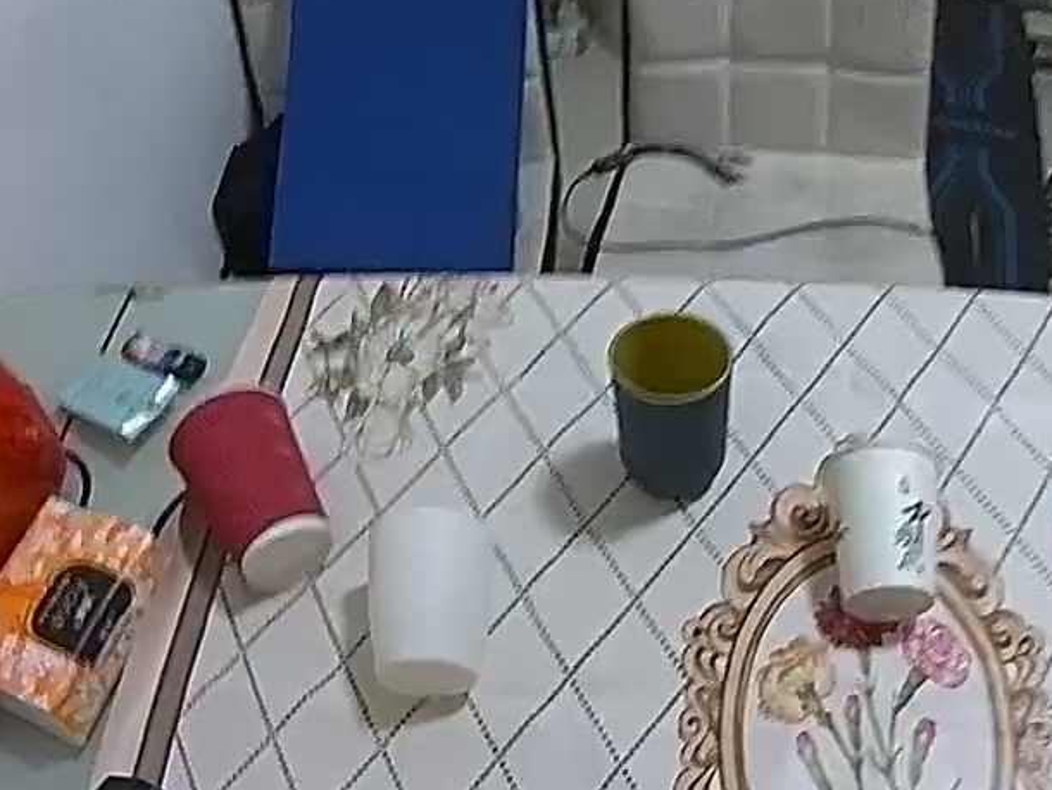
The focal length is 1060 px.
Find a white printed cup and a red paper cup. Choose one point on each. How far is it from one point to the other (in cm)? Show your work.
White printed cup: pixel (883, 532), depth: about 57.1 cm
Red paper cup: pixel (249, 485), depth: about 60.5 cm
Offset across the image: about 36.6 cm
Depth offset = 60.5 - 57.1 = 3.4 cm
Distance = sqrt(offset across the image^2 + depth offset^2) = sqrt(36.6^2 + 3.4^2) = 36.8 cm
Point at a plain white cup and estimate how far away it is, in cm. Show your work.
Position in the image: (426, 601)
Edges: (431, 504), (431, 697)
Size in pixels = 697 - 504 = 193 px
True size: about 10.6 cm
Distance from the camera = focal length * true size / size in pixels = 1060 * 10.6 / 193 = 58.2 cm
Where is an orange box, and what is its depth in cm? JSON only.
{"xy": [64, 623], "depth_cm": 56.6}
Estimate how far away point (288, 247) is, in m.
1.18
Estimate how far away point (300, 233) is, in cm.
117.9
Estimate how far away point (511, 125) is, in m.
1.16
